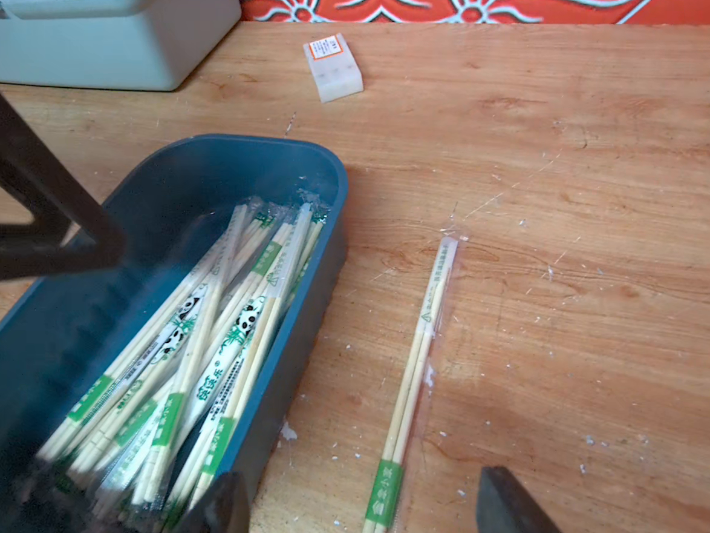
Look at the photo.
Q: So is the small white block at pixel column 335, row 72 left of the fingers, or right of them?
A: left
Q: Check whether the storage box at pixel column 54, row 344 lies right of the TCP.
A: no
Q: What is the projected distance from the fingertips to the small white block at pixel column 335, row 72 along the approach direction?
A: 15.9 in
